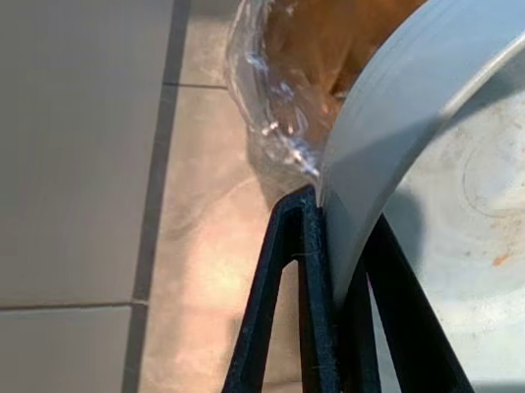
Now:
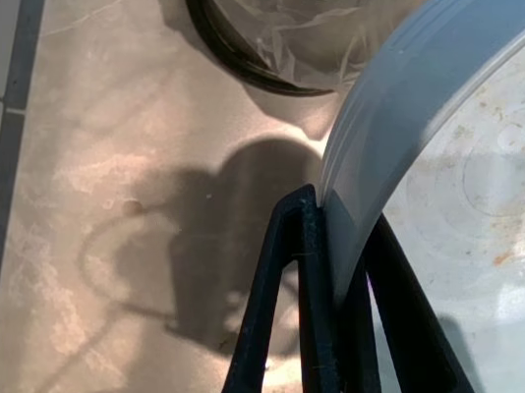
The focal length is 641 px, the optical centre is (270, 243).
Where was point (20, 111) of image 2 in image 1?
[144, 302]
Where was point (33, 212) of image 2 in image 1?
[157, 392]
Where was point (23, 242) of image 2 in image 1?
out of view
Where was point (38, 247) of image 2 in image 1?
out of view
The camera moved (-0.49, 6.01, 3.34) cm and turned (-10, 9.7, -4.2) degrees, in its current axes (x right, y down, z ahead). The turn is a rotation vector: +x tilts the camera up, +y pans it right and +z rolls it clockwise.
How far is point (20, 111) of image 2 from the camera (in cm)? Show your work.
In image 1: (144, 302)
Lens distortion: small
Without the rotation = (144, 302) rotated by (10, -9.7, 4.2) degrees = (26, 176)
Shift in y = 176 - 111 = 65 px
Pixels from centre = 176 - 243 = -67 px
Depth = (focal length · move down - pixels from centre · move ahead) / shift = (641 · 6.01 - (-67) · 3.34) / 65 = (3852.41 - (-223.78)) / 65 = 4076.19 / 65 = 62.7 cm
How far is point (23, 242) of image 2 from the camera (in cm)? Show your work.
In image 1: out of view, so can't triangulate
Depth ≈ 63.5 cm
